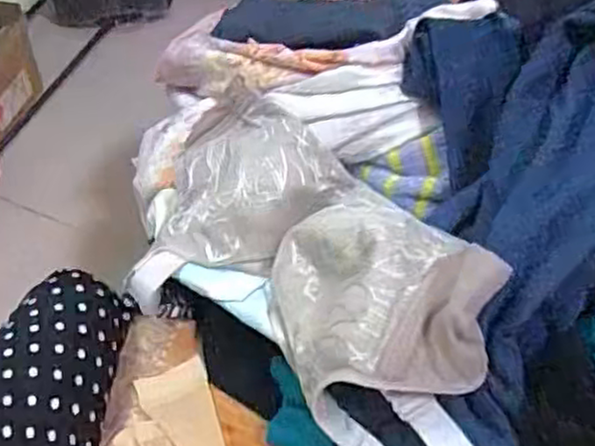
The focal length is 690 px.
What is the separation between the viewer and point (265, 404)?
0.647 metres

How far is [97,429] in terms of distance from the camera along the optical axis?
57.6 cm

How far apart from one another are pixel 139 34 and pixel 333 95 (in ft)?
3.467

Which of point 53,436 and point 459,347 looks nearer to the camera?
point 459,347

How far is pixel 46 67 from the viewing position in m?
1.593

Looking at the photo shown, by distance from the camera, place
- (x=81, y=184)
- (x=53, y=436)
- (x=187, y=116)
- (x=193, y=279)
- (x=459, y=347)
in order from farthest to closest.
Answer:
1. (x=81, y=184)
2. (x=187, y=116)
3. (x=193, y=279)
4. (x=53, y=436)
5. (x=459, y=347)

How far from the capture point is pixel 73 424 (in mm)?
556

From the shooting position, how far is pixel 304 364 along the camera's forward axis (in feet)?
1.823

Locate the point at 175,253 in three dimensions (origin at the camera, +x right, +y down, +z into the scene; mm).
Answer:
(-112, 28, 626)

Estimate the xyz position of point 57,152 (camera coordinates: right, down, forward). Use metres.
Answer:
(-0.486, -0.142, 1.334)

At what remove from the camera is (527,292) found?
0.522 m

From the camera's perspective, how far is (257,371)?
66.2 centimetres

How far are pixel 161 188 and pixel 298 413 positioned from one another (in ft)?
0.859

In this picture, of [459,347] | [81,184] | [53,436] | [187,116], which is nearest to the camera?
[459,347]

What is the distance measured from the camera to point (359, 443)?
56.2 cm

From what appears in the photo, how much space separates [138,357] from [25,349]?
0.120 metres

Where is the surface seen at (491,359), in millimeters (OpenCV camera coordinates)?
(126, 90, 520)

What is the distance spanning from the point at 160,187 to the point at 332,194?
8.23 inches

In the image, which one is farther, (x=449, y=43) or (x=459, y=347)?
(x=449, y=43)

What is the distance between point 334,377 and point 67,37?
4.336 feet

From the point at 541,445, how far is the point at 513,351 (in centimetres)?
6.8

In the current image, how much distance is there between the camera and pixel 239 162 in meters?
0.611

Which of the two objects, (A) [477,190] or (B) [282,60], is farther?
(B) [282,60]
